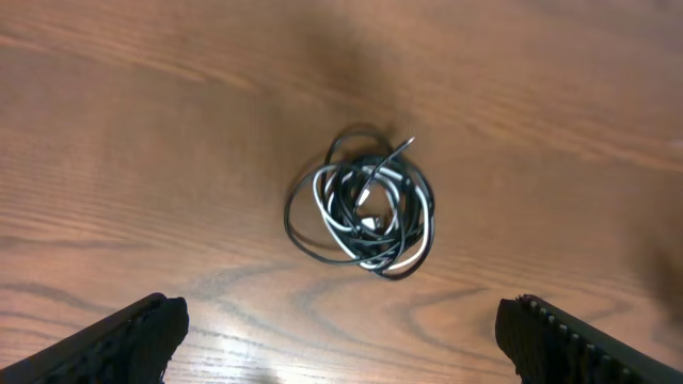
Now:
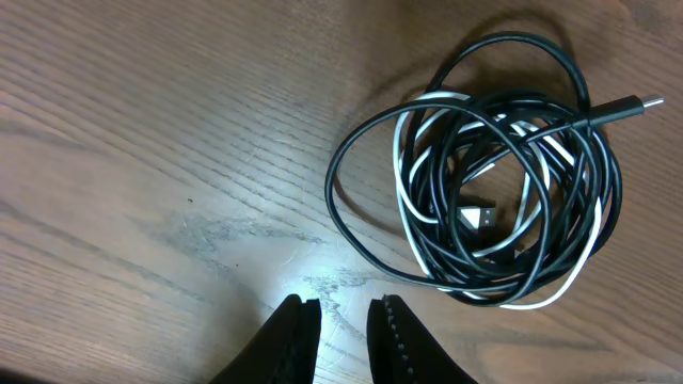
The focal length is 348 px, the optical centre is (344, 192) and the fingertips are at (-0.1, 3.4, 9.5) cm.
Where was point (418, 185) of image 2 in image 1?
[334, 213]
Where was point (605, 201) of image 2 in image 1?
[423, 188]
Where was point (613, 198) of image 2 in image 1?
[428, 190]
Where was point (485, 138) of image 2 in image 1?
[356, 178]
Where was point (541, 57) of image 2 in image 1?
[369, 139]
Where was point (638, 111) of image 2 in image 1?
[408, 144]
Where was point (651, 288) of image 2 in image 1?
[485, 241]
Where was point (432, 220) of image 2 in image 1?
[348, 228]
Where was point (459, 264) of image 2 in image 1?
[369, 246]
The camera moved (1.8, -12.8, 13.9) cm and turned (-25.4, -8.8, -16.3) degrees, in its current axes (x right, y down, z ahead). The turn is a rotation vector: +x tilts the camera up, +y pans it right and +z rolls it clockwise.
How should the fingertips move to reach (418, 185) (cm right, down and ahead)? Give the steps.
In image 1: (334, 213)
Lens distortion: small
Corrected for the turn = (334, 213) rotated by (25.4, 8.8, 16.3) degrees = (407, 57)
Disparity in y = 57 - 185 = -128 px
Pixels from centre = 57 - 192 = -135 px
Depth = (focal length × move down - pixels from centre × move ahead) / disparity = (348 × (-12.8) - (-135) × 13.9) / (-128) = (-4454.4 - (-1876.5)) / (-128) = -2577.9 / (-128) = 20.1 cm
Right of the camera = (x - centre x) × depth / focal length = (418 - 344) × 20.1 / 348 = 4.3 cm
Down from the camera = (y - centre y) × depth / focal length = (185 - 192) × 20.1 / 348 = -0.4 cm
From the fingertips = (right, down, depth) - fingertips = (4.3, -0.4, 20.1) - (-0.1, 3.4, 9.5) = (4.4, -3.8, 10.6) cm
Between the fingers? no
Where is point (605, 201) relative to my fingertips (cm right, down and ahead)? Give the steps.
In image 1: (423, 188)
Lens distortion: small
Corrected for the turn = (423, 188) rotated by (25.4, 8.8, 16.3) degrees = (515, 55)
Disparity in y = 55 - 201 = -146 px
Pixels from centre = 55 - 192 = -137 px
Depth = (focal length × move down - pixels from centre × move ahead) / disparity = (348 × (-12.8) - (-137) × 13.9) / (-146) = (-4454.4 - (-1904.3)) / (-146) = -2550.1 / (-146) = 17.5 cm
Right of the camera ≈ 13.3 cm
Down from the camera ≈ 0.4 cm
From the fingertips = (right, down, depth) - fingertips = (13.3, 0.4, 17.5) - (-0.1, 3.4, 9.5) = (13.4, -3.0, 8.0) cm
Between the fingers? no
